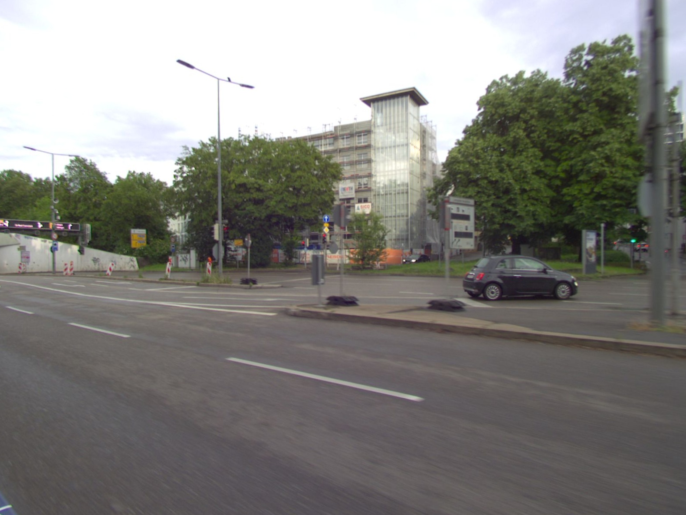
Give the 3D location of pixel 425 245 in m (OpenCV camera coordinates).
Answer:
(10.98, -1.54, 59.77)

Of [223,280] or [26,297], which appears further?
[223,280]

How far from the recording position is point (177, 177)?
44.6 meters

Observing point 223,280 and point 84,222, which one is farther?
point 84,222

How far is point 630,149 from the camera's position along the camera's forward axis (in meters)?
33.5

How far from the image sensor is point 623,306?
12976mm

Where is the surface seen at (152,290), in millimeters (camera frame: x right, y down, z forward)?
(-9925, 1654, 21772)

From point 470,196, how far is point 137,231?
45.9 metres

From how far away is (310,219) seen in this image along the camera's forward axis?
4466 cm

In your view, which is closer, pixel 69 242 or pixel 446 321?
pixel 446 321

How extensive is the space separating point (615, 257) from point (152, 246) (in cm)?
5776

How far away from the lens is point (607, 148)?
3213 cm

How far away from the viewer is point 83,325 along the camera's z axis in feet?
31.3

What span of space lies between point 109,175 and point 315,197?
157ft

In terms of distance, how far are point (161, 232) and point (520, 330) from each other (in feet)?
204

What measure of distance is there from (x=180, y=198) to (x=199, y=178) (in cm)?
371

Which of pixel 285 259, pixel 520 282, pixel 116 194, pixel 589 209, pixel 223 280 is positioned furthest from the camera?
pixel 116 194

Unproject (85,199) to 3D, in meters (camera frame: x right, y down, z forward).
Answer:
(-41.03, -8.87, 65.92)

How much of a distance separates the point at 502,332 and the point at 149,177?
6883 cm

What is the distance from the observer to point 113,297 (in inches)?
686

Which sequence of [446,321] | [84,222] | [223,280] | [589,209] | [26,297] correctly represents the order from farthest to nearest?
[84,222] > [589,209] > [223,280] > [26,297] > [446,321]

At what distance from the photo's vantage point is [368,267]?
33.6m

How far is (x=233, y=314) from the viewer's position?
36.3ft
